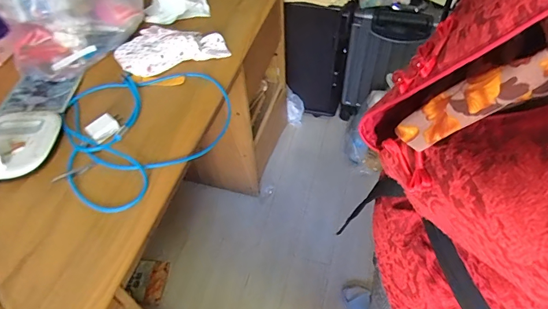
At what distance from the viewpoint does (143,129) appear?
69.5cm

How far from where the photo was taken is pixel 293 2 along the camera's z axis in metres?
1.273

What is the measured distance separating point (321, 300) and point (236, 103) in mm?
691

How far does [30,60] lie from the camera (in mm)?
712

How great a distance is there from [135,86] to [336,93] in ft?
3.415

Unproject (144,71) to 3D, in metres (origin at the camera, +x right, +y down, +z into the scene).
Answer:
(-0.259, -0.166, 0.768)

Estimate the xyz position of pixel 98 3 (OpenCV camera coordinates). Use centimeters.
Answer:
(-32.4, -28.0, 71.0)

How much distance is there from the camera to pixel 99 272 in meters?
0.549

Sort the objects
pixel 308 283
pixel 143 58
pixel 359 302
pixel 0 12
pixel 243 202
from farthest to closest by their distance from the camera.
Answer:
pixel 243 202 → pixel 308 283 → pixel 359 302 → pixel 143 58 → pixel 0 12

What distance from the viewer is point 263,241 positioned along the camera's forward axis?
55.37 inches

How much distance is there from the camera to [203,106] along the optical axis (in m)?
0.750

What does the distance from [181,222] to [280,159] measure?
0.466 metres

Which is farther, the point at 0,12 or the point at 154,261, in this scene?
the point at 154,261

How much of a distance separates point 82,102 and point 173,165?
251 millimetres

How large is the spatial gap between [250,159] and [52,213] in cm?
78.8

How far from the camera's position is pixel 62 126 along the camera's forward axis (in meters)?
0.678

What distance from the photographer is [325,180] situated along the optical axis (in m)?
1.559

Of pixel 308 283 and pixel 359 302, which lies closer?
pixel 359 302

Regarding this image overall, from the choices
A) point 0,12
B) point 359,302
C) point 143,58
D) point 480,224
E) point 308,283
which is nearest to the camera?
point 480,224

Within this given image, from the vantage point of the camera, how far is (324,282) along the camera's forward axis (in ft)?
4.219

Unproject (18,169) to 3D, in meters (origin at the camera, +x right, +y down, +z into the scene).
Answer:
(-0.413, 0.025, 0.621)

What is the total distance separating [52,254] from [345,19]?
121.0cm

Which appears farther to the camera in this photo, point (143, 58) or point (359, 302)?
point (359, 302)
